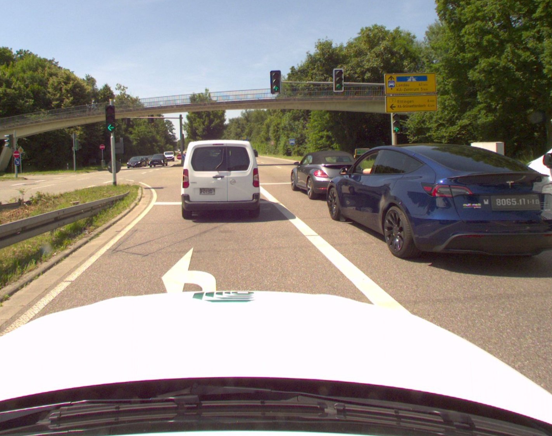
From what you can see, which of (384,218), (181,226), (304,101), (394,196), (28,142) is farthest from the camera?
(28,142)

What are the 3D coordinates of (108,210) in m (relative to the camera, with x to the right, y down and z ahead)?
(-4.09, -0.15, 8.77)

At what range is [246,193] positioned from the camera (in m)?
8.13

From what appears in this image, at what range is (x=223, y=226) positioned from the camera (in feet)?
26.0

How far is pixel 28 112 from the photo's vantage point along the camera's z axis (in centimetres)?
4689

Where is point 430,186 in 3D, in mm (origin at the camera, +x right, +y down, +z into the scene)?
(1909, -434, 5135)

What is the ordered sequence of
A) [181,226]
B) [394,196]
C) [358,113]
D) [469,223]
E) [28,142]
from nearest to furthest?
[469,223], [394,196], [181,226], [358,113], [28,142]

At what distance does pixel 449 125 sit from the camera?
29.9 m

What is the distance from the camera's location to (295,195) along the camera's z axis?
12.9 meters

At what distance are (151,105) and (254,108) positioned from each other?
10.7 metres

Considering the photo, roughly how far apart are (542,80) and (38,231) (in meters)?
24.6

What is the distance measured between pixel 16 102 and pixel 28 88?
437cm

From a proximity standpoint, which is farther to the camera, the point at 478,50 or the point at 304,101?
the point at 304,101

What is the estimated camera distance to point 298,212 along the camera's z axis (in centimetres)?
946

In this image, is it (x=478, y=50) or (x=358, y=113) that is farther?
(x=358, y=113)

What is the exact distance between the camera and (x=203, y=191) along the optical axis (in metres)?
7.96

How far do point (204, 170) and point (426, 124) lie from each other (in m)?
27.4

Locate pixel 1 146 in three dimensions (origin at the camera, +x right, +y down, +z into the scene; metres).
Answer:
(-37.24, -9.07, 45.22)

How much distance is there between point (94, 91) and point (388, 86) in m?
63.6

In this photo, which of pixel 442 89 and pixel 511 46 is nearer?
pixel 511 46

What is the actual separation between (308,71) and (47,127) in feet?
99.9

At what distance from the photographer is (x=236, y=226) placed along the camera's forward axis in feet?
25.5

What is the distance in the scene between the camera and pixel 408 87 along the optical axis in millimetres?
22836
